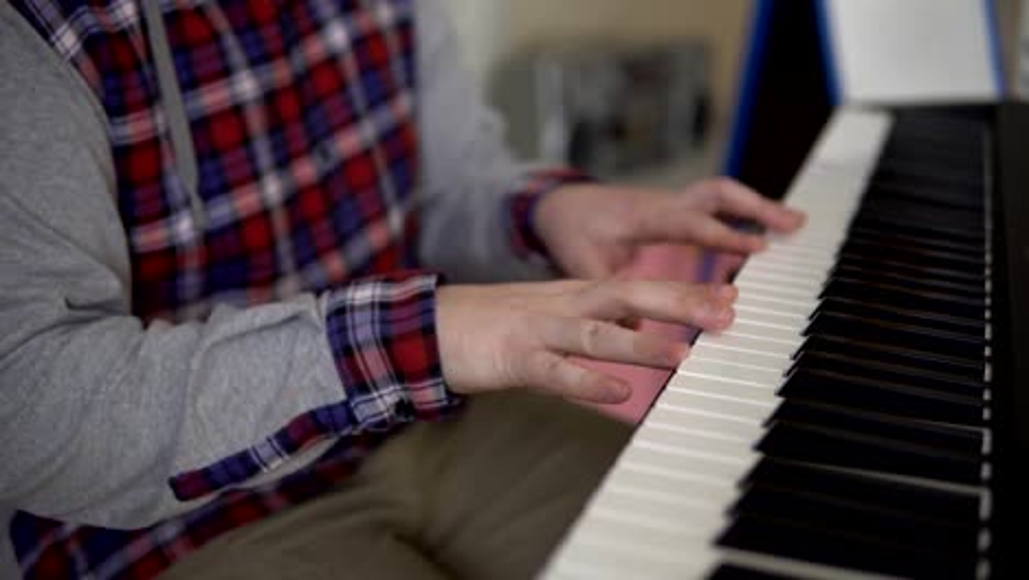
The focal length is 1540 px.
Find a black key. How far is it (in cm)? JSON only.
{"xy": [854, 519], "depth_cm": 59.0}
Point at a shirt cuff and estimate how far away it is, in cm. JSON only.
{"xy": [366, 374], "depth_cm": 73.0}
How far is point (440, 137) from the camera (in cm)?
106.5
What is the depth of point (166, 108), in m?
0.827
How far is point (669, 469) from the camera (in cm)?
61.4
